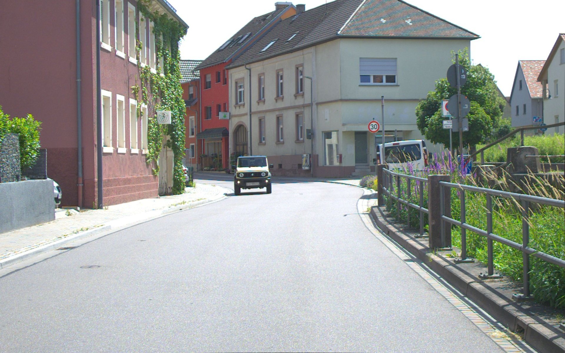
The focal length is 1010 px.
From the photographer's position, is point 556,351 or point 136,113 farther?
point 136,113

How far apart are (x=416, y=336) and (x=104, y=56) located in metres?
22.2

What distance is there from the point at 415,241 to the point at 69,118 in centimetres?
1495

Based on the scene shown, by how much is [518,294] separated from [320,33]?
58.3m

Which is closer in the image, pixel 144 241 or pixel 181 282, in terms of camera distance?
pixel 181 282

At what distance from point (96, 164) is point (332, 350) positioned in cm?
2200

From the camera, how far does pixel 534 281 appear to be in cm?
968

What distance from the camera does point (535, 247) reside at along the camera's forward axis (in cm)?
967

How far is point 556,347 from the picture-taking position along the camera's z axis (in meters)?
7.76

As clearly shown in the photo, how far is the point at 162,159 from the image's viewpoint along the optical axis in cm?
3859

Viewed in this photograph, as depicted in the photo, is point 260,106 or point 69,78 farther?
point 260,106

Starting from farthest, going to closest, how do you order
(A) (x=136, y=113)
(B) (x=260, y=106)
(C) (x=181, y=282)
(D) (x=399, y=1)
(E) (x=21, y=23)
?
1. (B) (x=260, y=106)
2. (D) (x=399, y=1)
3. (A) (x=136, y=113)
4. (E) (x=21, y=23)
5. (C) (x=181, y=282)

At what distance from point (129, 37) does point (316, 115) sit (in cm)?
3482

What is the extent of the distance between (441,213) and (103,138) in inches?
633

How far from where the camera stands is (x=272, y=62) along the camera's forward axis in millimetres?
74326

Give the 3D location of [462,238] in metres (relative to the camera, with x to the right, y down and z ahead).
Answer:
(2.86, 1.03, 15.84)

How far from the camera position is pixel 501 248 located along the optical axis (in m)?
12.4

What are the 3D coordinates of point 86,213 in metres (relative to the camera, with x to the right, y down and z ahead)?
(-5.08, 1.05, 26.42)

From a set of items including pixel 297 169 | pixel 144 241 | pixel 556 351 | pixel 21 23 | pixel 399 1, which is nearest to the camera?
pixel 556 351

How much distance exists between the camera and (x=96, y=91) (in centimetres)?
2906

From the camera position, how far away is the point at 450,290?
11510 millimetres

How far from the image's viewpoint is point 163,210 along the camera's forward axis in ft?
97.1

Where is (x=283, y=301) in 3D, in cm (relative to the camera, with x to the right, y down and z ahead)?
(3, 135, 1063)
